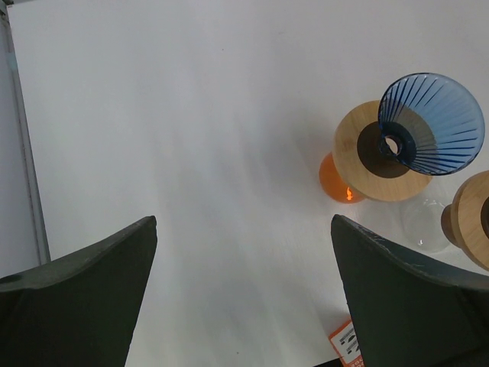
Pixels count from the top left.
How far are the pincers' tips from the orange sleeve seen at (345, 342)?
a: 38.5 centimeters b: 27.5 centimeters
a

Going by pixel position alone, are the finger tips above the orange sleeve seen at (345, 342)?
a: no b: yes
b

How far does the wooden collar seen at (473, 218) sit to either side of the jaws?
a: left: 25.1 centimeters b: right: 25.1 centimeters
b

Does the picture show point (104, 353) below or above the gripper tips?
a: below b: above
a

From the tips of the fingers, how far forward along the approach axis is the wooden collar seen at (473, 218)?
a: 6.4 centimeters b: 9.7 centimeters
b

